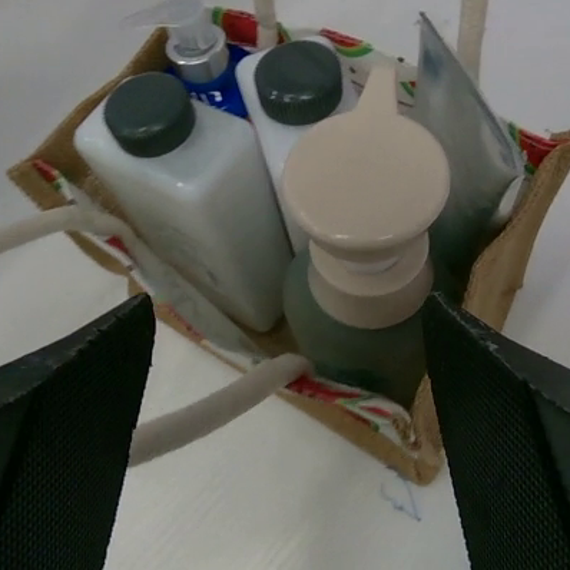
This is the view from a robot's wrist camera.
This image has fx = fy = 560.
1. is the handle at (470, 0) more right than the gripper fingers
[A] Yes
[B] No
A
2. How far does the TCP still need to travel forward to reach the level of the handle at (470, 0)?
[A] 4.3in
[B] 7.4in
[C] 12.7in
A
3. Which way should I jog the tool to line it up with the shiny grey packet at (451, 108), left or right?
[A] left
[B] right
B
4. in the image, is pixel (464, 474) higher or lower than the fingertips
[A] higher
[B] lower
B
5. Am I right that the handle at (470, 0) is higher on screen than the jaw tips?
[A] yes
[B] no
A
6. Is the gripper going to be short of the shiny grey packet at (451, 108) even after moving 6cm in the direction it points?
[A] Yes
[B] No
A
